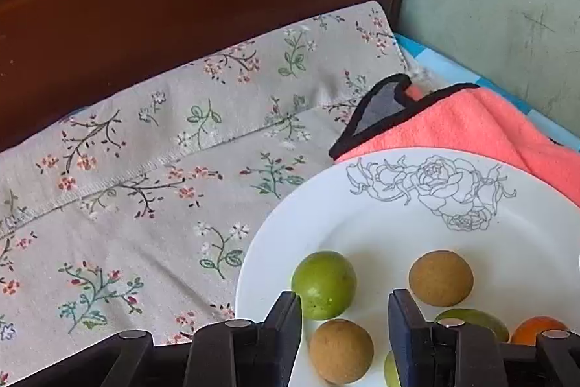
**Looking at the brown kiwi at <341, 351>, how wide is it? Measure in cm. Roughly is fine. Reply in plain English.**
About 3 cm across.

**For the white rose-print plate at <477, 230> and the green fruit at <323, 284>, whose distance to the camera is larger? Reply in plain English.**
The white rose-print plate sits farther back.

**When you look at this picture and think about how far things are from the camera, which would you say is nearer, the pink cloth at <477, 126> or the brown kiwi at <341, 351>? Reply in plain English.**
The brown kiwi, it seems.

